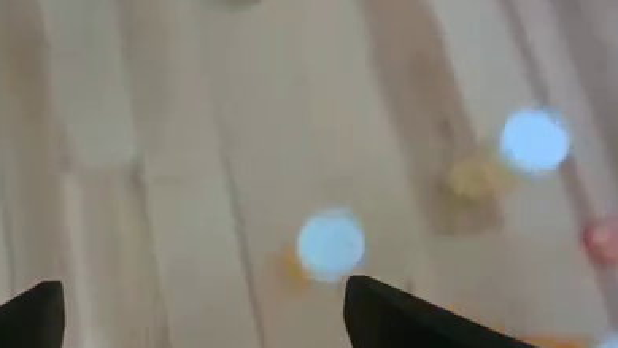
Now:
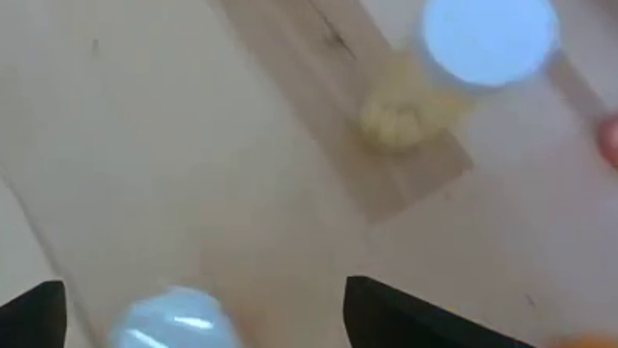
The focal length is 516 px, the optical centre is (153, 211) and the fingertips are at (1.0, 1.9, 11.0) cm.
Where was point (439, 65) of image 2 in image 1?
[503, 155]
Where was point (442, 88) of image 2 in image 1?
[500, 168]
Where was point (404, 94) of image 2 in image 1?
[477, 168]
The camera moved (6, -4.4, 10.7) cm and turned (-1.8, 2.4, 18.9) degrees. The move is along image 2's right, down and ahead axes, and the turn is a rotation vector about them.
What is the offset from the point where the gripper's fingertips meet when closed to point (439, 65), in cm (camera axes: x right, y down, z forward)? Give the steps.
Match in image 1: (503, 155)
Lens distortion: small, but there's too little parallax to triangulate reliably
Depth ~ 10.3 cm
Right of the camera = (x - centre x) * depth / focal length = (439 - 153) * 10.3 / 516 = 5.7 cm
Down from the camera = (y - centre y) * depth / focal length = (65 - 211) * 10.3 / 516 = -2.9 cm
From the fingertips = (right, down, depth) - fingertips = (5.7, -2.9, 10.3) - (1.0, 1.9, 11.0) = (4.7, -4.8, -0.7) cm
Between the fingers? no
